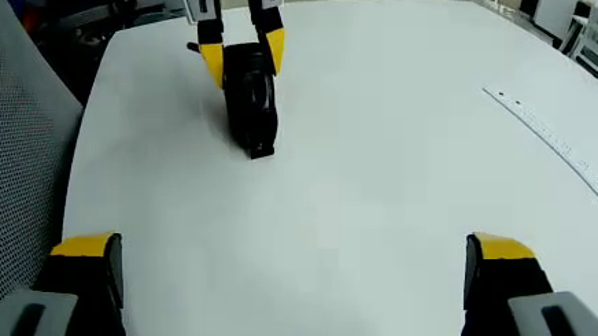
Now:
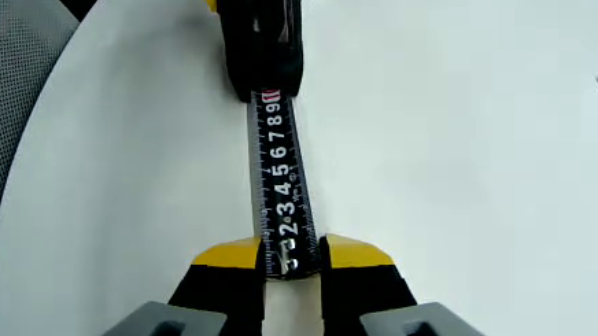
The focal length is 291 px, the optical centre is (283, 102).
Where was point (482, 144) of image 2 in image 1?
[396, 146]
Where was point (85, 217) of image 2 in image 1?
[156, 237]
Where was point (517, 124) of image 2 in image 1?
[419, 131]
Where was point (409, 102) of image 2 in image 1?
[345, 132]
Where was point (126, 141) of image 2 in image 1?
[172, 184]
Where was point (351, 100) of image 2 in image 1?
[310, 137]
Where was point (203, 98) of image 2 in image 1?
[218, 150]
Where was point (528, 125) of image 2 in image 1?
[428, 130]
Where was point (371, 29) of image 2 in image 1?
[311, 93]
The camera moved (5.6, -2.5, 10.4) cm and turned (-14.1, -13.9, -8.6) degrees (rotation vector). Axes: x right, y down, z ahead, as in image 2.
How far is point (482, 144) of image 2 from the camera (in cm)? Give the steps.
Match in image 1: (396, 146)
Lens distortion: too large to triangulate
Estimated depth ≈ 15.2 cm
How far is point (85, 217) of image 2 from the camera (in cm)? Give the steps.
Match in image 1: (156, 237)
Lens distortion: too large to triangulate
Estimated depth ≈ 13.0 cm
